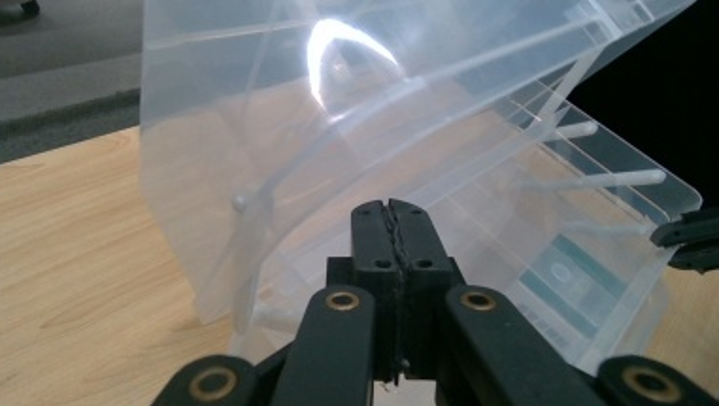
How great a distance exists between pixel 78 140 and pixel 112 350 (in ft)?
3.573

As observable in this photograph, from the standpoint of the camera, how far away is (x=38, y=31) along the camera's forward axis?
140.5cm

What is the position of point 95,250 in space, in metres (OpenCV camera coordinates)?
(-0.226, 0.040, 0.340)

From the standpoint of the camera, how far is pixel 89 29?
4.868 feet

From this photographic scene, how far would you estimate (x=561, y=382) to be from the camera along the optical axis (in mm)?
53

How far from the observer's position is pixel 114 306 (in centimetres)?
31.4

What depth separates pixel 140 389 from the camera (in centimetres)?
28.2

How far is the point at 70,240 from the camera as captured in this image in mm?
339

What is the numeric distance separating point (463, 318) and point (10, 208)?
1.395 feet

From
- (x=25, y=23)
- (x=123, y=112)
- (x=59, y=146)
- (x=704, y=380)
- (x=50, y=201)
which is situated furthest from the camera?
(x=25, y=23)

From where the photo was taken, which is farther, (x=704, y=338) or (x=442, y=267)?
(x=704, y=338)

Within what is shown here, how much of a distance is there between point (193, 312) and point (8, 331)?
12.7cm

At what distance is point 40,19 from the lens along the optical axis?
144.3cm

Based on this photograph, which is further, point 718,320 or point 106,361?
point 718,320

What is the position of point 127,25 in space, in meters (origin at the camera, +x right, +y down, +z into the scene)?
(-0.898, -0.686, 1.555)

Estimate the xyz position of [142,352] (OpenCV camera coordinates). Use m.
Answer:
(-0.163, 0.112, 0.298)

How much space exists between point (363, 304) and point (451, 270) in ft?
0.067

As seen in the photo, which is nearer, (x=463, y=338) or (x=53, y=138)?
(x=463, y=338)

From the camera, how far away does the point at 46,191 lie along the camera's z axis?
14.31 inches

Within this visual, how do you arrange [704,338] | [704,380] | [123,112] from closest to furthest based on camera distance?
[704,380] → [704,338] → [123,112]

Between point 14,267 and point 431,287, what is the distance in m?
0.373

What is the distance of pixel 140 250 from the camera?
35.1cm

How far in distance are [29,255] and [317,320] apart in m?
0.367
